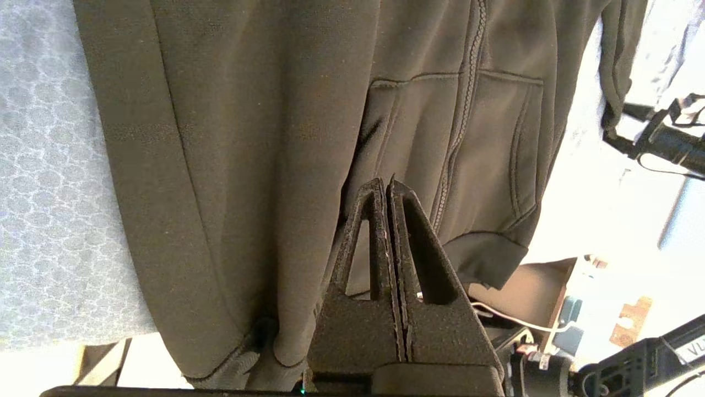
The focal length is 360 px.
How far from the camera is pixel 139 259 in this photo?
155mm

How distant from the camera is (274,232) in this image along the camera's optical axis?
18.4 cm

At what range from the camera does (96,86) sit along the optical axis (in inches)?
4.76

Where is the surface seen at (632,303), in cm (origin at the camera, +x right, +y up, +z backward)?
(114.3, -39.6, -142.8)

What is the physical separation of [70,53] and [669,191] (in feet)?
5.701

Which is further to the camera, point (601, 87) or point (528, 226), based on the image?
point (601, 87)

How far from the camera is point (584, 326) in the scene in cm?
134.3

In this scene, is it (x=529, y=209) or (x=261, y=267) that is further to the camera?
(x=529, y=209)

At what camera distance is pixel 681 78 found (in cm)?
104.0

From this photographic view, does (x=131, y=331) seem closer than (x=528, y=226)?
Yes

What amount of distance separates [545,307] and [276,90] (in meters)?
1.457

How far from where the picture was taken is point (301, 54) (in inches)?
6.03

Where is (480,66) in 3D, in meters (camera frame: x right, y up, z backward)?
(0.097, 0.101, -0.262)

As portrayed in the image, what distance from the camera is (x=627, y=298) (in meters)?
1.434

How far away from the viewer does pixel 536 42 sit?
0.942 feet

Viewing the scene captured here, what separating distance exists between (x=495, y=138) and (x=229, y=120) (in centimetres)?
24.3

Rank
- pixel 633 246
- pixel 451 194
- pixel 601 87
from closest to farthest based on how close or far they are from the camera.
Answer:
pixel 451 194, pixel 601 87, pixel 633 246

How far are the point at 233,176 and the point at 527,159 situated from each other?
11.55 inches

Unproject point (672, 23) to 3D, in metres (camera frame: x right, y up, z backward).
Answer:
(0.772, 0.431, -0.846)

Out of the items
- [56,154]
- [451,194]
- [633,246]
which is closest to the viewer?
[56,154]

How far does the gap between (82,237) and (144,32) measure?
0.286ft

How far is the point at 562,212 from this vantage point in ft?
2.364

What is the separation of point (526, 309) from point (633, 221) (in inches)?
18.81
